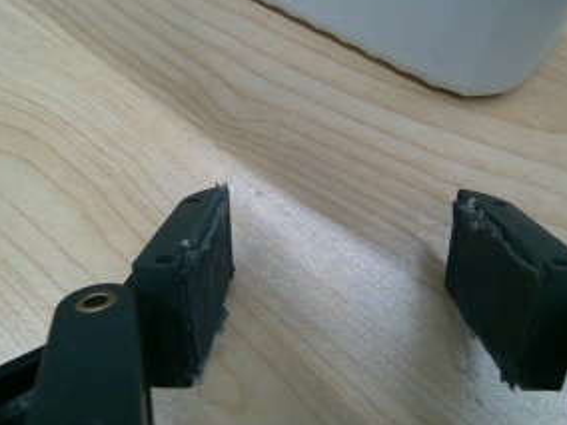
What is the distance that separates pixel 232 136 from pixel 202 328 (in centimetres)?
7.0

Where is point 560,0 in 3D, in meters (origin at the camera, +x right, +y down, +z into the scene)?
(0.069, -0.053, 0.103)

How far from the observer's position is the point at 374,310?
0.341 ft

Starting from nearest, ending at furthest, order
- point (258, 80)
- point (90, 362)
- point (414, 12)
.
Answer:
1. point (90, 362)
2. point (414, 12)
3. point (258, 80)

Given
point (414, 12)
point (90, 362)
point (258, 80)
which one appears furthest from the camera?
point (258, 80)

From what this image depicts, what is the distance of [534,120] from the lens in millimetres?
129

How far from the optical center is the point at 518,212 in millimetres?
79

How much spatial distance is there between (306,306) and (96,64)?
0.108 m

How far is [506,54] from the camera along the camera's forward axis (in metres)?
0.115

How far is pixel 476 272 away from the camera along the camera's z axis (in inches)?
3.20

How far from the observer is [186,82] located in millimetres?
142

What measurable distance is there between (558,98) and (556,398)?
0.300 ft

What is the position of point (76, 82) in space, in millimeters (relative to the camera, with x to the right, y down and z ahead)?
(-67, -42, 144)

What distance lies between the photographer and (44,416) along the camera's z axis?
0.156 feet

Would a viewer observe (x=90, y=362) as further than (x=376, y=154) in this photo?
No

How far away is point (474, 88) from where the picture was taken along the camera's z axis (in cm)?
12.5

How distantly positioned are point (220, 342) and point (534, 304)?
6.7 centimetres

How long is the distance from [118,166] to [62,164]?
0.055 ft

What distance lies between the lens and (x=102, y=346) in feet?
0.185

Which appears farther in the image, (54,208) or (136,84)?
(136,84)

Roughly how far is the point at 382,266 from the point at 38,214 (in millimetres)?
93

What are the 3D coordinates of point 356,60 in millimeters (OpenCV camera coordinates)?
(25, -51, 143)

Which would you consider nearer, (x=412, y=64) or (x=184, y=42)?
(x=412, y=64)
